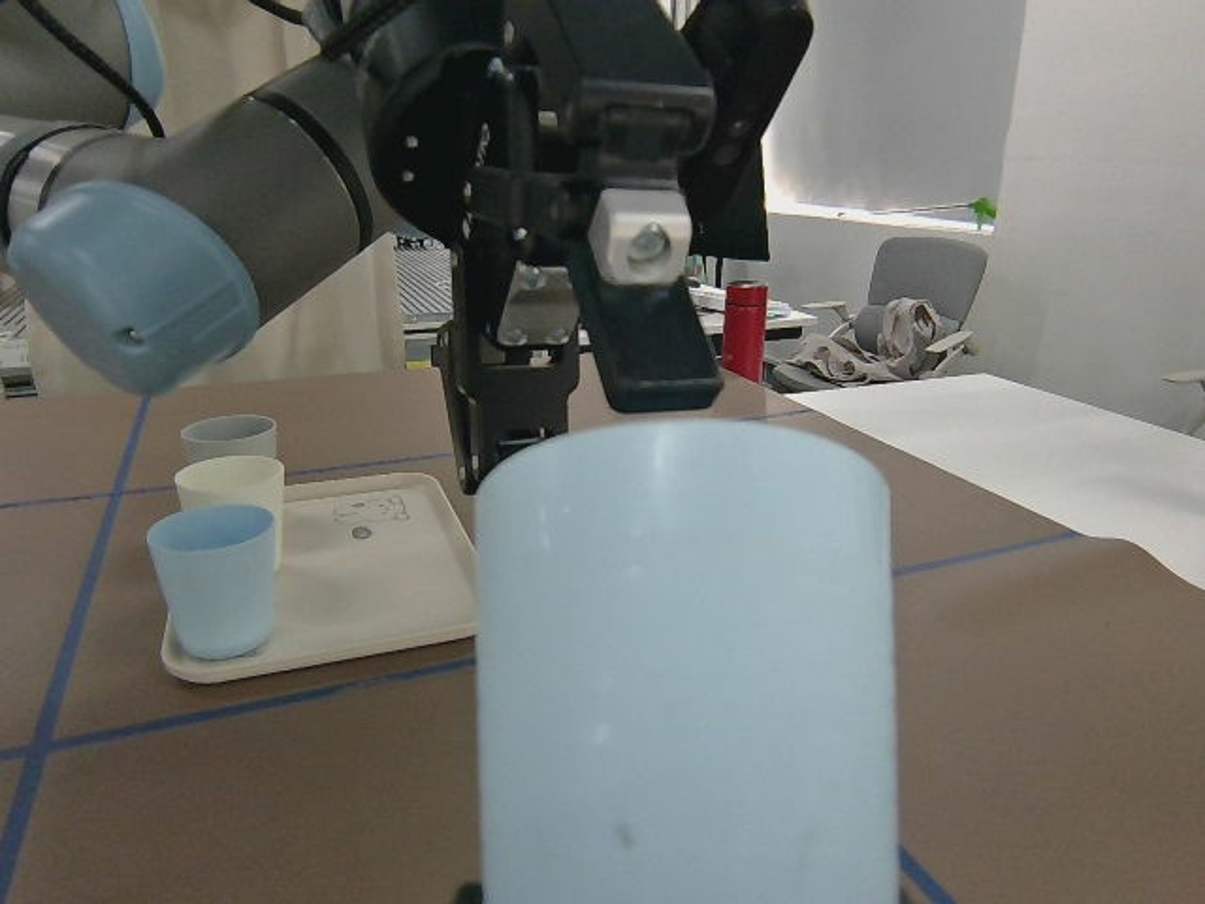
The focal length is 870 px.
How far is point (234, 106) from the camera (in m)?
0.352
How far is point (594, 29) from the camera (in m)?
0.207
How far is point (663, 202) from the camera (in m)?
0.206
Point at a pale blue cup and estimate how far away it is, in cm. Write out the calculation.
Pixel: (215, 550)
Edge pixels: (211, 507), (211, 658)
Size in the image = 658 − 507 = 151 px
True size ≈ 10.0 cm
Depth = focal length × true size / size in the image = 870 × 10.0 / 151 = 57.6 cm
